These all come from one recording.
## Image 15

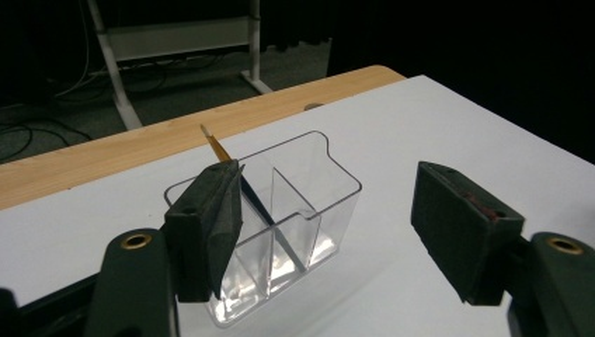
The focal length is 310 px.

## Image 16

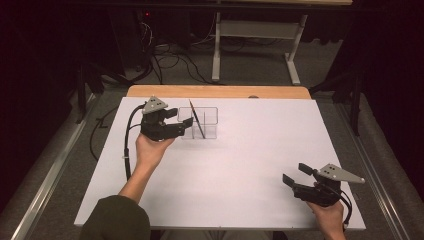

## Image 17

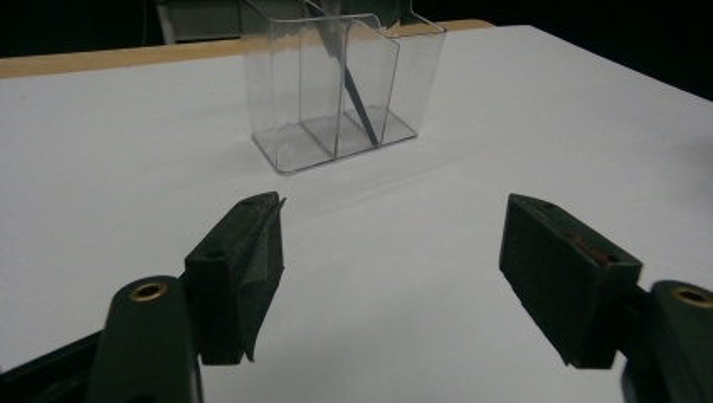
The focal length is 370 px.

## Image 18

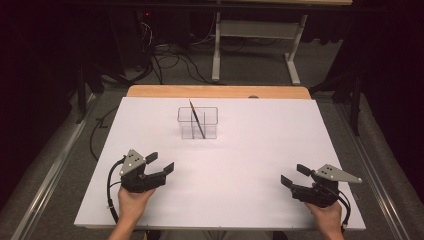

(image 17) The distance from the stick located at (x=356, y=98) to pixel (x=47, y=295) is 19 cm.
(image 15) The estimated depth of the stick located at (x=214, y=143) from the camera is 20 cm.
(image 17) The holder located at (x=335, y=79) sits 22 cm from the camera.
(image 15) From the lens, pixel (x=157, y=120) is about 155 cm away.
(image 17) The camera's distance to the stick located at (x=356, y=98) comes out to 24 cm.
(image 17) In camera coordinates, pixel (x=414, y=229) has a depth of 23 cm.
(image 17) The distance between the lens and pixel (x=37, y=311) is 16 cm.
